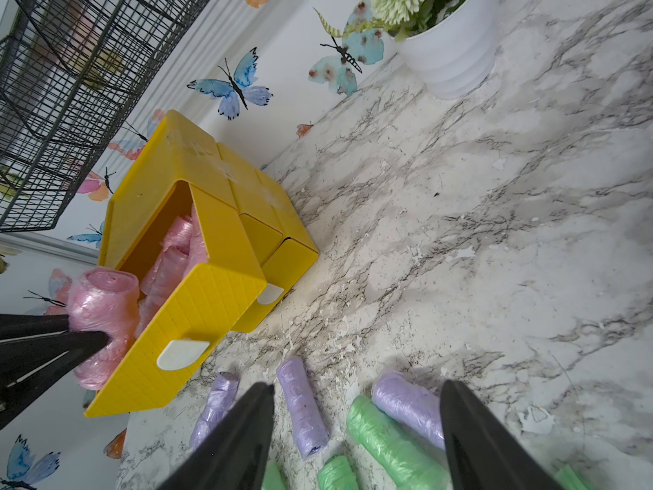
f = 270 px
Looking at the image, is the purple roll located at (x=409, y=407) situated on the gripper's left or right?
right
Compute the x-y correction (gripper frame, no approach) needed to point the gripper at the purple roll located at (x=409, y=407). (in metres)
right by 0.056 metres, down by 0.161 metres
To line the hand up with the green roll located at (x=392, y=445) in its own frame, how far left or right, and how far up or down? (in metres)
right by 0.040 metres, down by 0.190 metres
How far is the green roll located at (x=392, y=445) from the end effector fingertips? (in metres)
0.215 metres
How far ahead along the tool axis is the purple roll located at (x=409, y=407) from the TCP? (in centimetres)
10.8 centimetres
